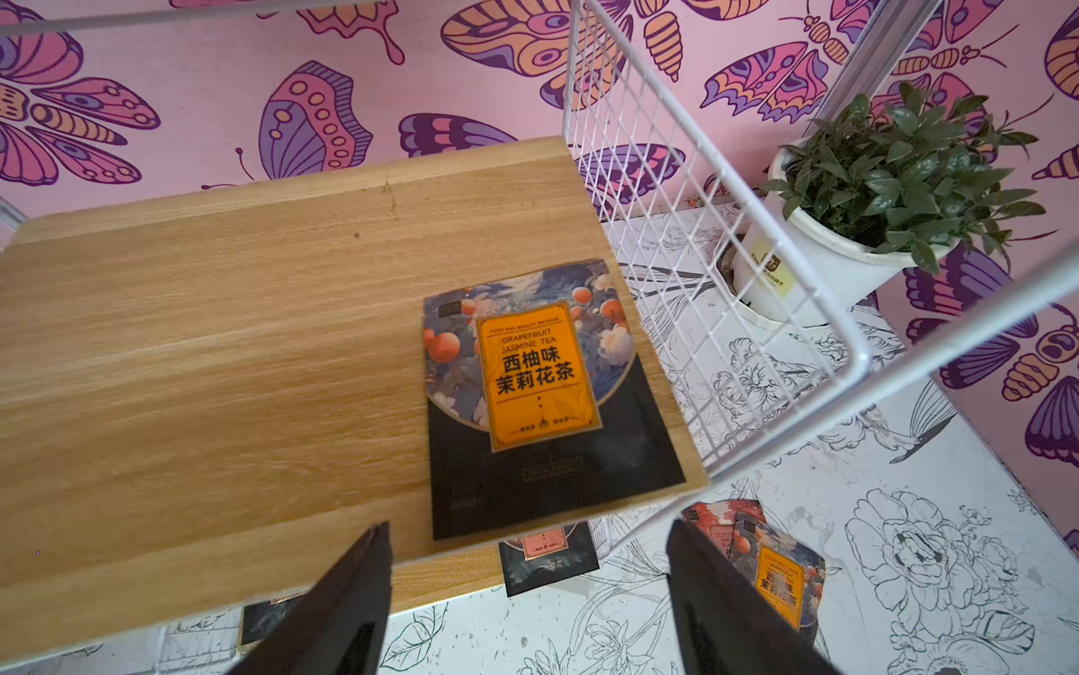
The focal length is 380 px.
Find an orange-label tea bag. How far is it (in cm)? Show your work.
Position in the image: (541, 401)
Edge pixels: (518, 314), (547, 437)
Apparent span = √((547 − 518)² + (437 − 314)²) = 126 px
Actual span ≈ 4.8 cm
Distance = focal length × actual span / apparent span = 380 × 4.8 / 126 = 14.5 cm
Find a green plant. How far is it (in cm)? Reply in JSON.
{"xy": [897, 179], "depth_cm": 30.5}
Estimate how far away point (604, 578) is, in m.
0.328
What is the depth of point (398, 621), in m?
0.311
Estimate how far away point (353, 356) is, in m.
0.149
